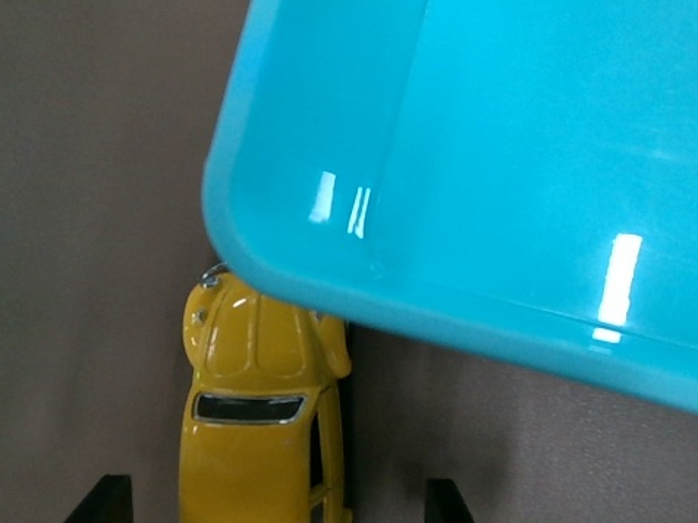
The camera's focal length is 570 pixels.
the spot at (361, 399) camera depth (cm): 17
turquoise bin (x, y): (546, 129)
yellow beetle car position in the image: (267, 460)
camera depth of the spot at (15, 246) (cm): 19
